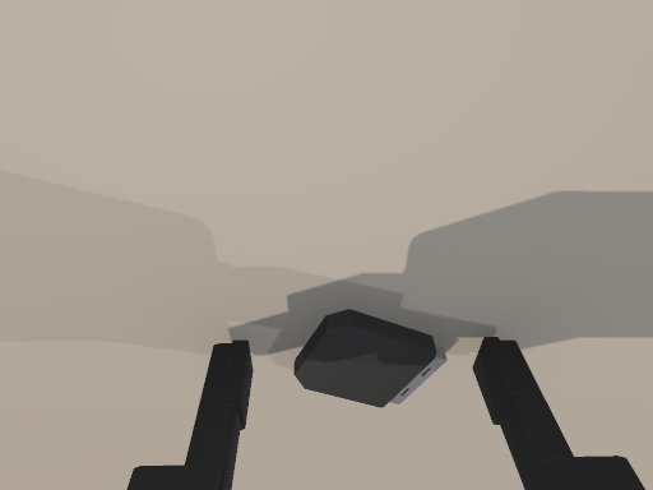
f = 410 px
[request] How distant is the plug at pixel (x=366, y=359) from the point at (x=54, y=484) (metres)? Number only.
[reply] 0.194
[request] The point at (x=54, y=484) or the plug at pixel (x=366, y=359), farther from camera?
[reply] point at (x=54, y=484)
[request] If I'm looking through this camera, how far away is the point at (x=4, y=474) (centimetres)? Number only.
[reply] 20.3
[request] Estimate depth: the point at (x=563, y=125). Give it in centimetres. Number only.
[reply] 9.5
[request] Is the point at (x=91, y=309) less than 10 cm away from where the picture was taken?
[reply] No
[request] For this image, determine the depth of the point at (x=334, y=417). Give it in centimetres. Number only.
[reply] 17.5
